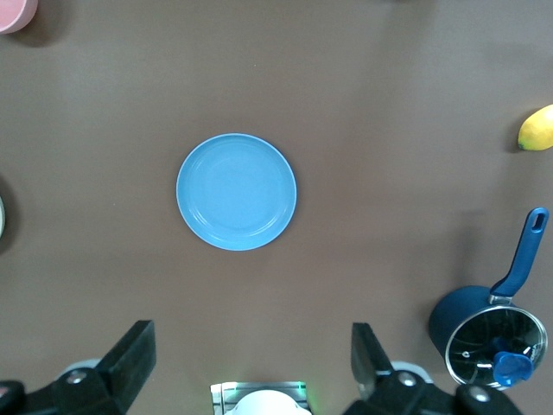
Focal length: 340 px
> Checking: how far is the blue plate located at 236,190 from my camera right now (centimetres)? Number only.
56.8
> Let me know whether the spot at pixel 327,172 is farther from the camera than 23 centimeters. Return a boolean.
true
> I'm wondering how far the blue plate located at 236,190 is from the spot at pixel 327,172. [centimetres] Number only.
15.7
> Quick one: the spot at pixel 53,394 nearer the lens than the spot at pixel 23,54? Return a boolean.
true
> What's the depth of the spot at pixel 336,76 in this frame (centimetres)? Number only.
52.9
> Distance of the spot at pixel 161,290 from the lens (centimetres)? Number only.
62.3
